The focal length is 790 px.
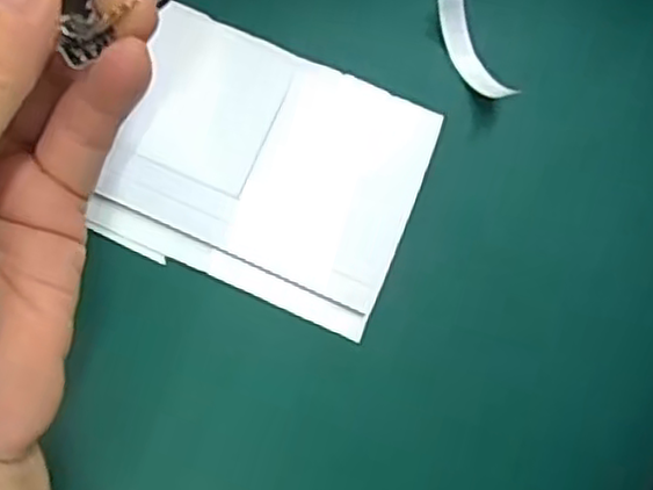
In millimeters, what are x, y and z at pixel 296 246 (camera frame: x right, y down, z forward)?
(-10, 0, 245)

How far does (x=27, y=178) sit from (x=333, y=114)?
0.370 feet

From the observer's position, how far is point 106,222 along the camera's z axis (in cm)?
23.3

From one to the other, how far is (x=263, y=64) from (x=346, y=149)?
3.9cm

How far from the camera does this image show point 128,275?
0.23 metres

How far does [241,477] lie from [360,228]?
8.7cm

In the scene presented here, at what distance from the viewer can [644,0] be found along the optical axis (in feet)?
0.95

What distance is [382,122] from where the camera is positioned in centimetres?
26.3

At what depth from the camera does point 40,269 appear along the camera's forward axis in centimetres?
17.7

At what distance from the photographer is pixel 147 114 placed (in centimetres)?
24.6

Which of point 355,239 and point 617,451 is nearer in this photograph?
point 355,239

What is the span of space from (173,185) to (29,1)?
0.338 feet

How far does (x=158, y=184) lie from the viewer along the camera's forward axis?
238mm

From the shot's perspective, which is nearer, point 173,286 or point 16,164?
point 16,164

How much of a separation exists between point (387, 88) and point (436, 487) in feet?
0.43

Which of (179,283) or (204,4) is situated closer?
(179,283)

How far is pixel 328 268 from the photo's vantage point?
9.66 inches

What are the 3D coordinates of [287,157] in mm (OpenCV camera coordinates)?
(-13, -28, 254)

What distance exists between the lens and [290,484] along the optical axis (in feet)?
0.84

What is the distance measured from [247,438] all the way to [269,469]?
0.040ft

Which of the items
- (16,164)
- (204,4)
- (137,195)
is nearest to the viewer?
(16,164)

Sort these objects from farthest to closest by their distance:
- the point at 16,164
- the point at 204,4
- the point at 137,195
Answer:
the point at 204,4 → the point at 137,195 → the point at 16,164

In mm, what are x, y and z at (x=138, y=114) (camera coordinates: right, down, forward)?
(-60, -42, 245)
